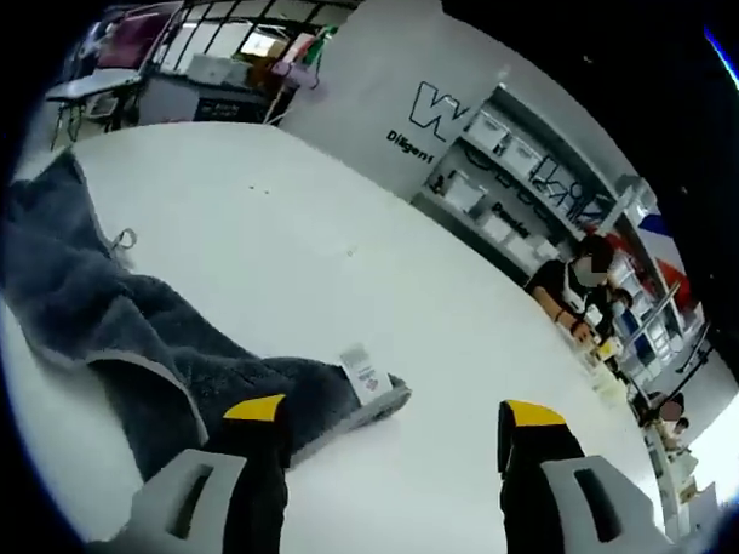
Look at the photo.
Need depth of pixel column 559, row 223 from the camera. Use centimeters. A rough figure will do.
Close to 216 centimeters.

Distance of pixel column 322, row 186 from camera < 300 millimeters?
No.

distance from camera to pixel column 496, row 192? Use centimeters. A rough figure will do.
Estimated at 227 centimeters.

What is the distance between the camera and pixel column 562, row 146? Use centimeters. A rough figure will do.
The depth is 151 centimeters.

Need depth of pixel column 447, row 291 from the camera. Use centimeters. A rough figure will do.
51 centimeters from the camera.

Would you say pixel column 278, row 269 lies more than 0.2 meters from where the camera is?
Yes.

